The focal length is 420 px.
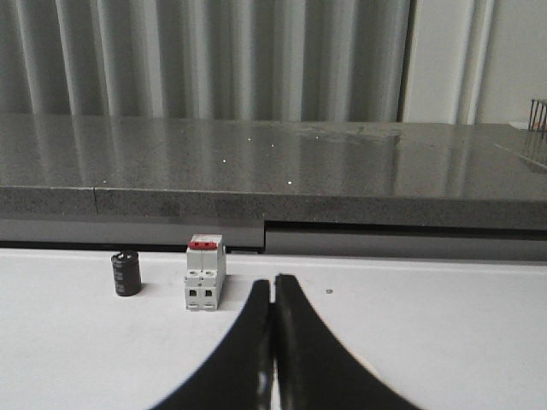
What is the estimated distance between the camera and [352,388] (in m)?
0.065

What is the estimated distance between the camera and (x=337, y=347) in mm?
79

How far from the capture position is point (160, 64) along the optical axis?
109.2 centimetres

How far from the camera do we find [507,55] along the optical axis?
1.057 meters

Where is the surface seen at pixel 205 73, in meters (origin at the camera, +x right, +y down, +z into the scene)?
(-0.171, -0.320, 1.105)

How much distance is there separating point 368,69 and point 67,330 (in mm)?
935

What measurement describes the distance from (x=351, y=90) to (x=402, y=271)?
2.124ft

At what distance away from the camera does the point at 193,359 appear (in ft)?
1.309

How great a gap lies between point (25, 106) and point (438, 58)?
3.644 ft

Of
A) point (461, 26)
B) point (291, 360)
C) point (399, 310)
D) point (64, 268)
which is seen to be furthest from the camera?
point (461, 26)

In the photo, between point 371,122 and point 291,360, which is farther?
point 371,122

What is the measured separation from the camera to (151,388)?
36.5cm

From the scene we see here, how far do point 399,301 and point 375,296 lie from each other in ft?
0.090

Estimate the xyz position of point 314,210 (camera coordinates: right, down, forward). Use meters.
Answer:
(0.059, 0.021, 0.561)

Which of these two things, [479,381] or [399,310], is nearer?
[479,381]

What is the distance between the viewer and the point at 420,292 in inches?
20.15

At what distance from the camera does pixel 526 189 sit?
1.930 ft

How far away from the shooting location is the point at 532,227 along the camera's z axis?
0.556 m

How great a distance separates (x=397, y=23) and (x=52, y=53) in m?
0.898

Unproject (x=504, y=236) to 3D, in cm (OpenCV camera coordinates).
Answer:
(32.1, 5.7, 58.3)

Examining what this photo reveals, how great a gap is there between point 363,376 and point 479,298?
499 millimetres

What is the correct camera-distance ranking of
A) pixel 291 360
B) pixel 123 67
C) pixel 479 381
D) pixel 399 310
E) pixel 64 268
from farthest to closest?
pixel 123 67 > pixel 64 268 > pixel 399 310 > pixel 479 381 > pixel 291 360
